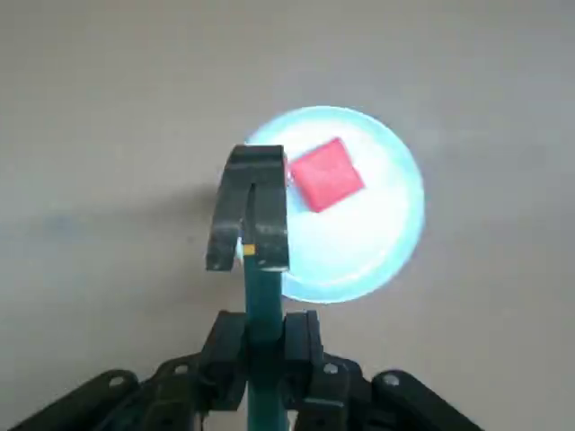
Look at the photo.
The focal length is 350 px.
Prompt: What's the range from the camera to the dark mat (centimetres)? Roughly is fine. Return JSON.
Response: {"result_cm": null}

